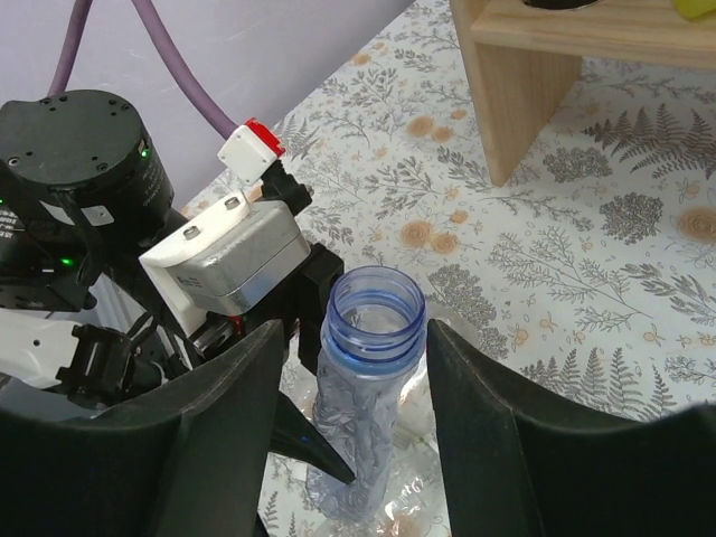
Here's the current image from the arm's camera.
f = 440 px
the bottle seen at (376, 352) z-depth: 12.6 centimetres
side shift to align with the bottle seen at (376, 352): right: 0.7 centimetres
